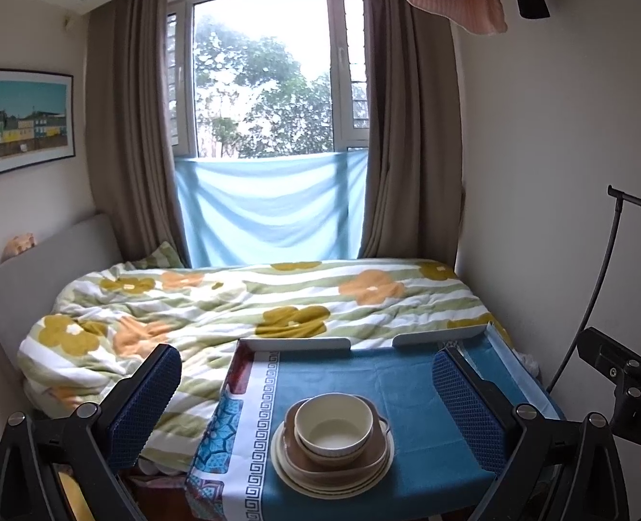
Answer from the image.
Which of point 514,110 and point 128,171 is the camera farther from? -> point 128,171
how far away is point 274,516 from the camera in this shot
(in inches) Number only. -> 12.8
What distance is point 385,479 from the camera at? (in inches) Number only. -> 14.7
